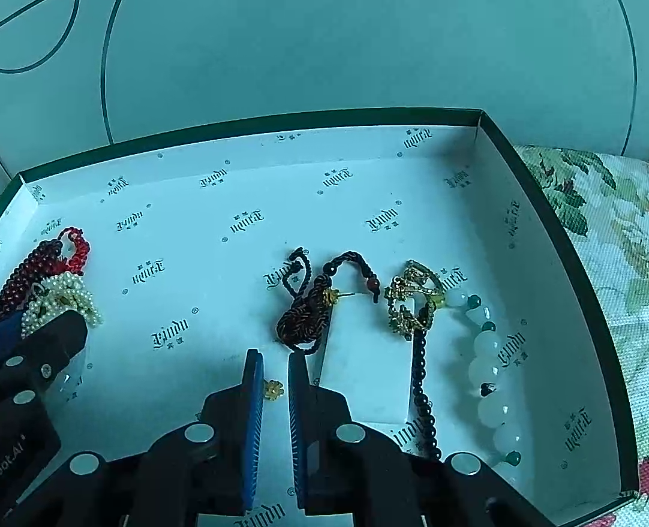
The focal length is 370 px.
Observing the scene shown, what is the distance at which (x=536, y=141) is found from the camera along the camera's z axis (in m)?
0.277

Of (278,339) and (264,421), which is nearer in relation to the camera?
(264,421)

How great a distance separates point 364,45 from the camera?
0.731ft

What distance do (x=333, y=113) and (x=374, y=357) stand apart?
0.452 feet

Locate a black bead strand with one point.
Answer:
(419, 394)

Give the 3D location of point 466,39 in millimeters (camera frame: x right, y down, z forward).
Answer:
(106, -158, 214)

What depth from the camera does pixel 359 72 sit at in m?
0.238

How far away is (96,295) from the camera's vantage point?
16.9 centimetres

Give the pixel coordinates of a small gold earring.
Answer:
(272, 388)

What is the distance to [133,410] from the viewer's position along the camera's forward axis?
5.13 inches

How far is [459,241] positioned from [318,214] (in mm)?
74

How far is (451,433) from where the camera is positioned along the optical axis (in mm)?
121

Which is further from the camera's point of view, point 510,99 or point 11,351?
point 510,99

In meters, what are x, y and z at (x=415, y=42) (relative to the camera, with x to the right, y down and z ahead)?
(0.068, -0.153, 0.219)

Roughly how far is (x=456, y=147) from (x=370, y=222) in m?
0.080

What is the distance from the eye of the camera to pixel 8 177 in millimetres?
279

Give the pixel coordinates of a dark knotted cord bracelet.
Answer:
[311, 312]

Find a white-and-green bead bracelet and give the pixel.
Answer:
[491,381]

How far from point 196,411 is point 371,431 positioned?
0.083 meters

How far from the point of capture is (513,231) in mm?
174

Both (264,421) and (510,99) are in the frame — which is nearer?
(264,421)
